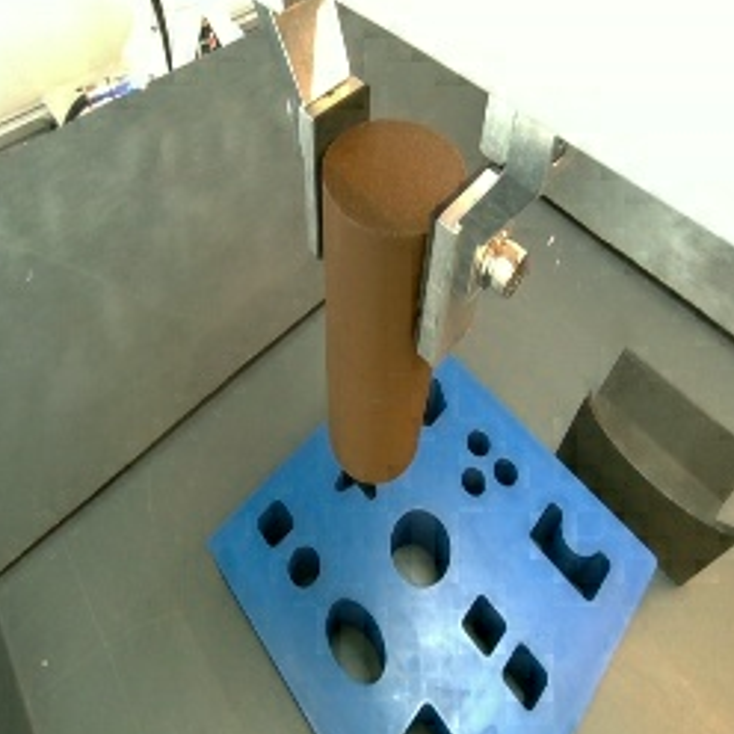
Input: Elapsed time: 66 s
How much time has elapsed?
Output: The elapsed time is 66 seconds.
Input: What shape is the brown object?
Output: a long cylinder
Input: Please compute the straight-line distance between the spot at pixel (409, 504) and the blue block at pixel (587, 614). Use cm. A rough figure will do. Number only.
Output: 13
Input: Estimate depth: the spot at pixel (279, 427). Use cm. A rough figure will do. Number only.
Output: 43
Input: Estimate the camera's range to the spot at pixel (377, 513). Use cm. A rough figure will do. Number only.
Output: 34
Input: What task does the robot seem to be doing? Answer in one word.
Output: insertion
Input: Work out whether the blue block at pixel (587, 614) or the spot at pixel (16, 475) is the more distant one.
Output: spot at pixel (16, 475)
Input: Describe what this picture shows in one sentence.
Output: A metal gripper holds a brown cylinder above a blue board with holes of various shapes, with a dark curved block lying nearby on a grey surface.
